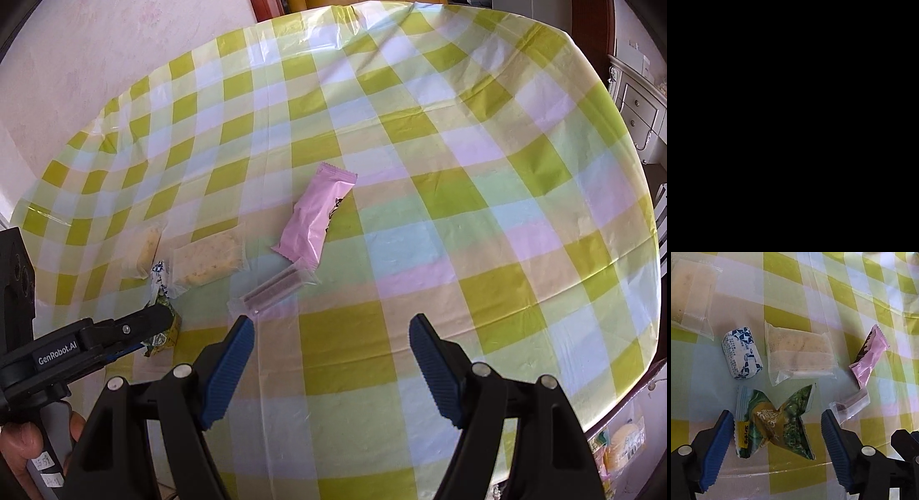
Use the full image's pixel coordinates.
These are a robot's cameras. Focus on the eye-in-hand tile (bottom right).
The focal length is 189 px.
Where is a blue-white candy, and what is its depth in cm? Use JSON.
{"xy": [742, 353], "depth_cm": 13.2}
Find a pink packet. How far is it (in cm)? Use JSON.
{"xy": [869, 356], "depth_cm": 20.2}
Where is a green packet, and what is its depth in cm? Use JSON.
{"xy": [777, 421], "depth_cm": 10.5}
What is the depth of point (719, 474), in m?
0.107
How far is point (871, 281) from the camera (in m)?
0.328
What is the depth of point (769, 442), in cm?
13.2
